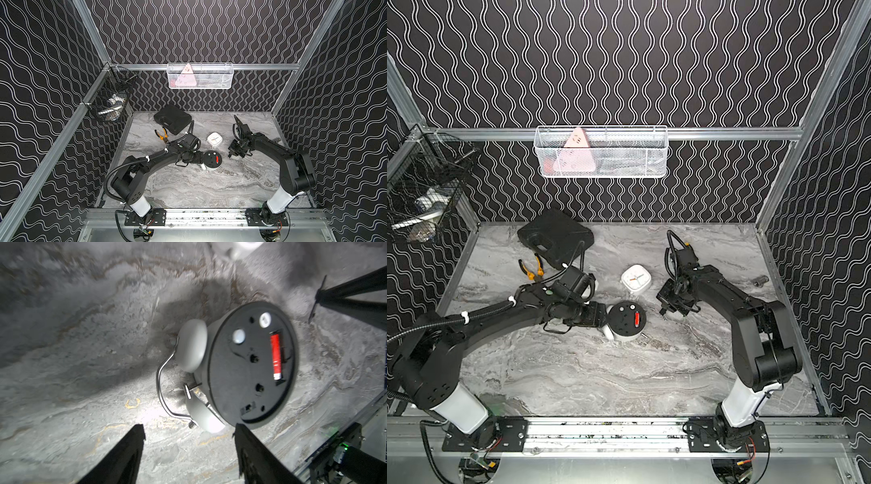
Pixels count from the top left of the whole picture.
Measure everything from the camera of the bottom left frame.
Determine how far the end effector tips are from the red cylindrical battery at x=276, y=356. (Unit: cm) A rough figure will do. approximately 11 cm
